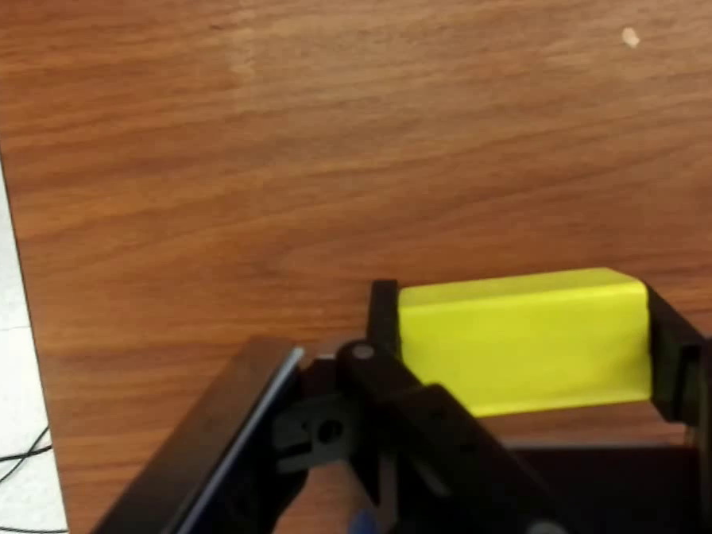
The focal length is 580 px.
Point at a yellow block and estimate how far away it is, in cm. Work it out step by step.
Pixel: (543, 350)
Edge pixels: (520, 276), (533, 412)
Size in pixels = sqrt((533 - 520)^2 + (412 - 276)^2) = 137 px
True size: about 3.6 cm
Depth = focal length * true size / size in pixels = 580 * 3.6 / 137 = 15.2 cm
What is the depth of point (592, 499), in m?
0.084
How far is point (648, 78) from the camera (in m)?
0.176
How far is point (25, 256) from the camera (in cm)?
19.1
